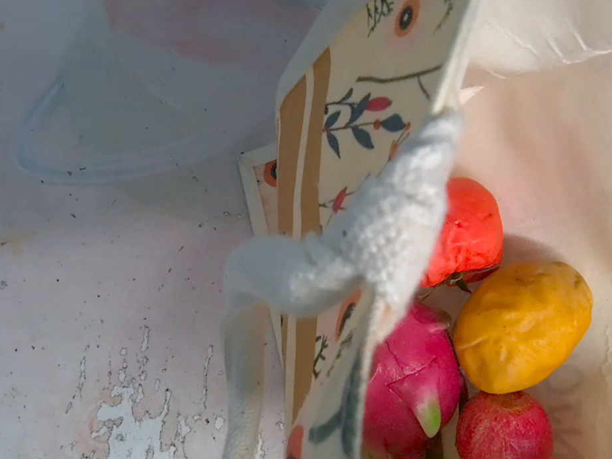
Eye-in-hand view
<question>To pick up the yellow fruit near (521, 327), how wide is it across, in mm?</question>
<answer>Approximately 81 millimetres.</answer>
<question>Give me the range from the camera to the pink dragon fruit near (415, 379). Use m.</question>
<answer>Approximately 0.241 metres.</answer>
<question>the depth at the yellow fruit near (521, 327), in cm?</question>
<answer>Approximately 24.0 centimetres.</answer>
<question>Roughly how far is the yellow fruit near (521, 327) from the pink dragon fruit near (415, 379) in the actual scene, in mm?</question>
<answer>Approximately 63 millimetres.</answer>
